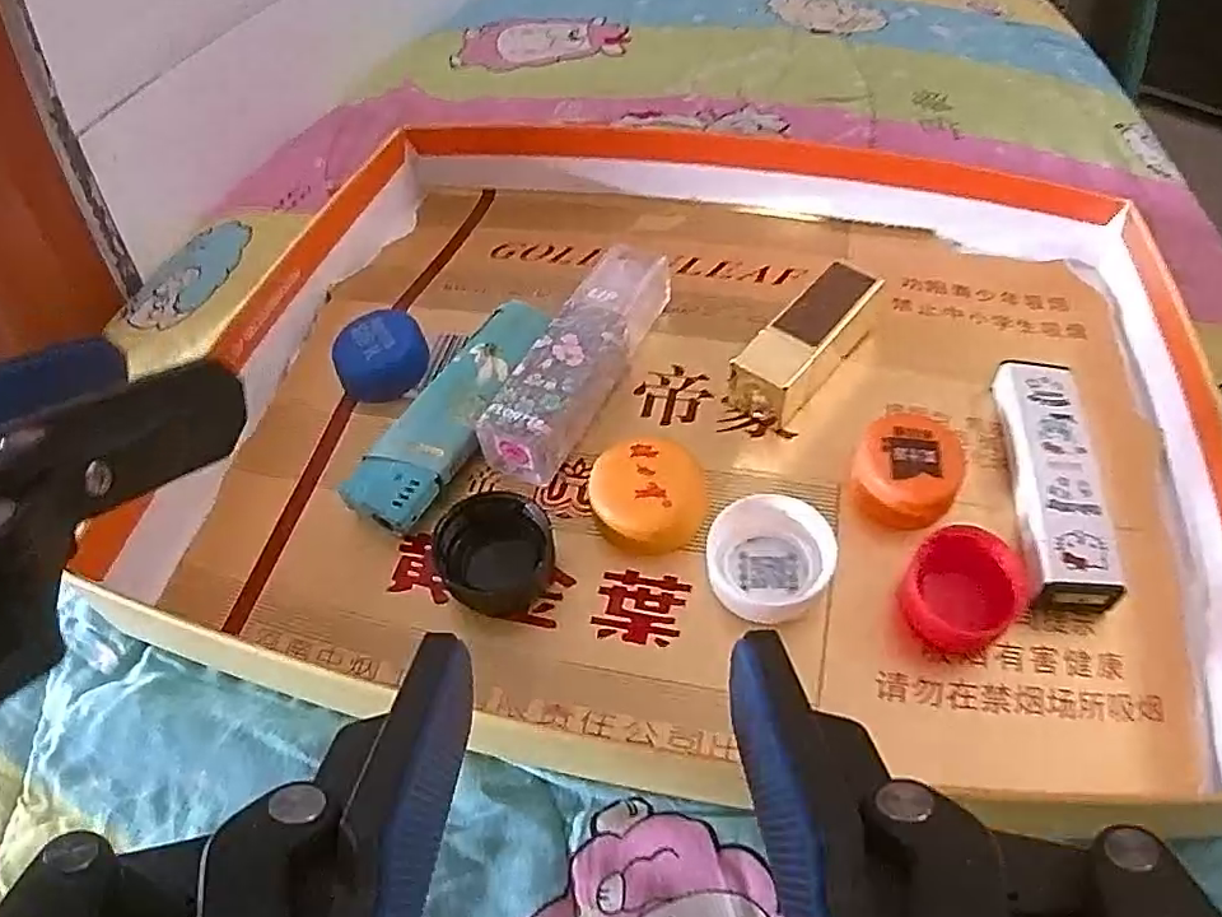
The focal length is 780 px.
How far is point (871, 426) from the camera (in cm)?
19.5
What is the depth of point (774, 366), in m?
0.204
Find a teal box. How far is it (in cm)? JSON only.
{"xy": [444, 428], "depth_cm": 20.9}
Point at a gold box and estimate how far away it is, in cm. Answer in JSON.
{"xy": [807, 345], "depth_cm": 20.8}
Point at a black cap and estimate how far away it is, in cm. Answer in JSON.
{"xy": [495, 552], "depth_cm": 19.1}
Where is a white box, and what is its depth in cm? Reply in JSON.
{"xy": [1062, 473], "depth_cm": 18.3}
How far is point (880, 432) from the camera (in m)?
0.193
